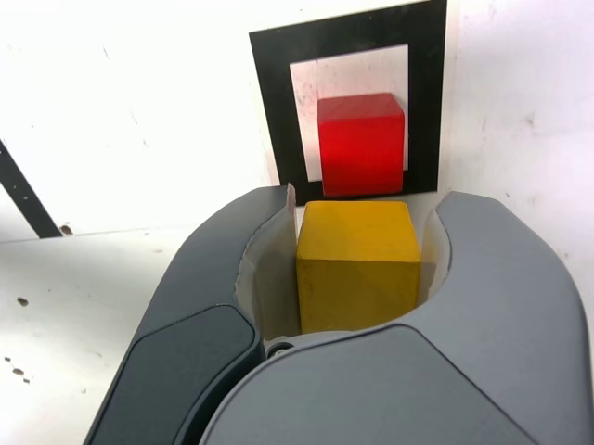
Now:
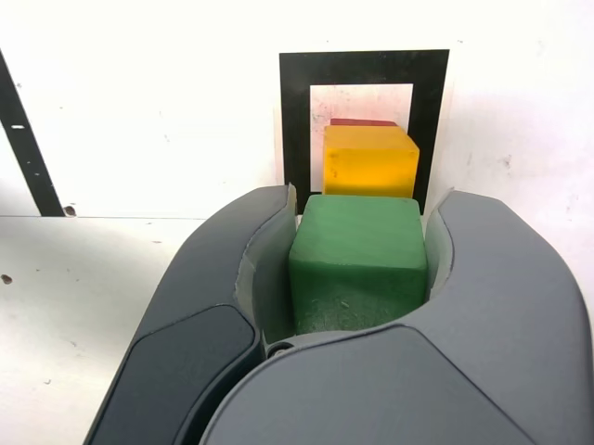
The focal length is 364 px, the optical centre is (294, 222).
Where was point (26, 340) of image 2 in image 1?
[54, 356]
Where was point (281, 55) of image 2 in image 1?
[252, 34]
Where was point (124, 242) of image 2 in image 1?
[126, 255]
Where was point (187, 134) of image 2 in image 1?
[167, 137]
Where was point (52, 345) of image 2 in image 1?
[79, 358]
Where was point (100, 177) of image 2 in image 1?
[88, 193]
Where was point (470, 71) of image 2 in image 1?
[475, 20]
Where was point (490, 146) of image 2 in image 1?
[508, 104]
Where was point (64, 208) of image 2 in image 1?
[60, 228]
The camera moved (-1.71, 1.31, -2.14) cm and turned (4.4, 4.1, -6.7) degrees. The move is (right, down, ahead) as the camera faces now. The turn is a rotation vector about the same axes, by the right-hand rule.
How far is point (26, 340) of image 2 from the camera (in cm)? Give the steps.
In image 1: (54, 356)
Lens distortion: small
With the camera's turn undone = (54, 356) rotated by (-4.4, -4.1, 6.7) degrees = (-11, 364)
Shift in x = -11 - 26 = -37 px
Pixels from centre = -11 - 294 = -305 px
Depth = (focal length * move right - pixels from centre * move ahead) / shift = (364 * (-1.71) - (-305) * (-2.14)) / (-37) = (-622.44 - 652.7) / (-37) = -1275.14 / (-37) = 34.5 cm
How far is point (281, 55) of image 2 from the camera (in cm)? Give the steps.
In image 1: (252, 34)
Lens distortion: small
With the camera's turn undone = (252, 34) rotated by (-4.4, -4.1, 6.7) degrees = (248, 62)
Shift in x = 248 - 281 = -33 px
Pixels from centre = 248 - 294 = -46 px
Depth = (focal length * move right - pixels from centre * move ahead) / shift = (364 * (-1.71) - (-46) * (-2.14)) / (-33) = (-622.44 - 98.44) / (-33) = -720.88 / (-33) = 21.8 cm
